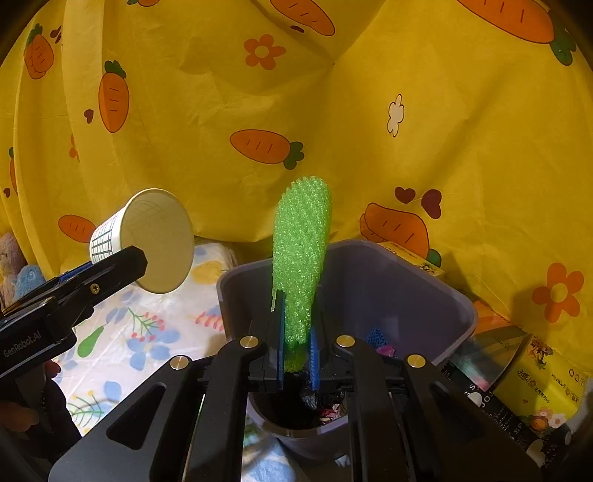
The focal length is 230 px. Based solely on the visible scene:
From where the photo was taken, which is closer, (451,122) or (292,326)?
(292,326)

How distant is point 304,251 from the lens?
12.0cm

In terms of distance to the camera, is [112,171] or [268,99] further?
[268,99]

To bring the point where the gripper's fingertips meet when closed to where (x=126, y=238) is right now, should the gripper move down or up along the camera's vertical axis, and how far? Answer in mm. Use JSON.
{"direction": "up", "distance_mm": 39}

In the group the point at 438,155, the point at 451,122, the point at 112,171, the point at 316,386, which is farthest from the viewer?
the point at 112,171

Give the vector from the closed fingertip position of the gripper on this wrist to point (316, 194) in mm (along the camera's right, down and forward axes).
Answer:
(13, -68, 16)

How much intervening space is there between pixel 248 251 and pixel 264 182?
7.13 inches

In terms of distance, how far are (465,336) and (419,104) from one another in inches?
11.76

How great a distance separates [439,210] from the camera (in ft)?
1.01

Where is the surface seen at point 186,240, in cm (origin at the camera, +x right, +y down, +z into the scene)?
(-7.9, -0.2, 15.5)

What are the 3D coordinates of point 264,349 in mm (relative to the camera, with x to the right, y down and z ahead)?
(-11, 38, 76)

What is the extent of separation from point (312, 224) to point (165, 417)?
115 millimetres

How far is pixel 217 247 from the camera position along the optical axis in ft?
1.60

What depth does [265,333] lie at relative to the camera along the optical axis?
0.277 ft

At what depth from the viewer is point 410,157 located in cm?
29.7

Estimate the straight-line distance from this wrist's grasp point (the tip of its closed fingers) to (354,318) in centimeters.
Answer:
29.4

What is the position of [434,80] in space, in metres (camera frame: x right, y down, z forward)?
(0.189, -0.219, 0.206)

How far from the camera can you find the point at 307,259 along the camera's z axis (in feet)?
0.38

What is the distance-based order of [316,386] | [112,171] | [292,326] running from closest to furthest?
[316,386], [292,326], [112,171]

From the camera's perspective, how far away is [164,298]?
13.85 inches

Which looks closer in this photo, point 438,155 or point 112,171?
point 438,155

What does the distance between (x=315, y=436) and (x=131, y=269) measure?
142 mm

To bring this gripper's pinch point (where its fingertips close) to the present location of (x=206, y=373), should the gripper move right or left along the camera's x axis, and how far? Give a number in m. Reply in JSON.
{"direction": "left", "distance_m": 0.033}

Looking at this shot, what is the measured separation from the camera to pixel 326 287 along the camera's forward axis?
35.7cm

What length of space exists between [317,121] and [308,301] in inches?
18.27

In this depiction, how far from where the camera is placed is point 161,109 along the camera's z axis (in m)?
0.38

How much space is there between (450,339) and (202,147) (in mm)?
562
